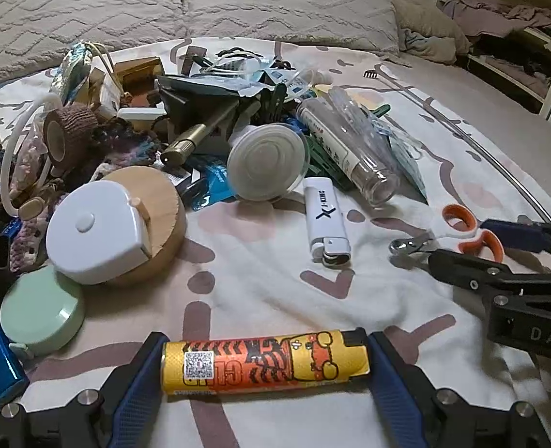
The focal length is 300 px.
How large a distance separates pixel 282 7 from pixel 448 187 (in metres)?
0.683

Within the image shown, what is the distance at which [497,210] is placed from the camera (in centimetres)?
19.2

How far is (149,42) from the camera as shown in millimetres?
545

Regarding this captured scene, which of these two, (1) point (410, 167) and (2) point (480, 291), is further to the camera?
(1) point (410, 167)

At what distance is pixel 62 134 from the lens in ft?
0.450

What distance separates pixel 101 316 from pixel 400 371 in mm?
117

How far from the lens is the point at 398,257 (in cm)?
14.3

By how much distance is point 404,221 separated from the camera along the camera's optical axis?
16.7 cm

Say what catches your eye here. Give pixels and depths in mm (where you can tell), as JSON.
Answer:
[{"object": "white lighter", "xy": [327, 226], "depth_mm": 151}, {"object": "clear tube", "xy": [345, 149]}, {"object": "green round case", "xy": [42, 309], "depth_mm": 93}, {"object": "white tape measure", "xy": [98, 231], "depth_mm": 108}]

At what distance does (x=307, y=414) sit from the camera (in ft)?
0.274

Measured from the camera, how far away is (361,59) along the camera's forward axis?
48.8 cm

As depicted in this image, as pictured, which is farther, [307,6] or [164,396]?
[307,6]

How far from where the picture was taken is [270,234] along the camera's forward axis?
149 mm

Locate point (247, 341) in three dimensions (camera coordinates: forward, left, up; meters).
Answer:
(0.096, 0.009, -0.040)

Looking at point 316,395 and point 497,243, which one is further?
point 497,243

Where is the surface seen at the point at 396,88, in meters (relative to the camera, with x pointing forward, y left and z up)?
(0.405, -0.190, 0.216)

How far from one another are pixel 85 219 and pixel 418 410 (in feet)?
0.462

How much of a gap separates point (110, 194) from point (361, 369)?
12.6 centimetres
